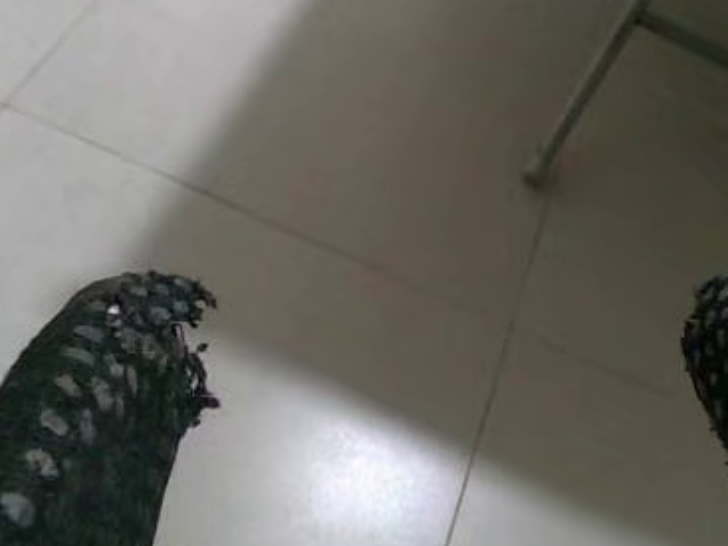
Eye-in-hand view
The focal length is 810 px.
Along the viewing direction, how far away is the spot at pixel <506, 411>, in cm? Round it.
82cm
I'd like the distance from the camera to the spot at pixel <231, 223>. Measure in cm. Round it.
85cm
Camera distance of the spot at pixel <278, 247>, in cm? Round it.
85cm
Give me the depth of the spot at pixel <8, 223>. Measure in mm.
799mm
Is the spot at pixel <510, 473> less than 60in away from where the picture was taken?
Yes
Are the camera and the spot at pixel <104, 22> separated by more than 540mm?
Yes
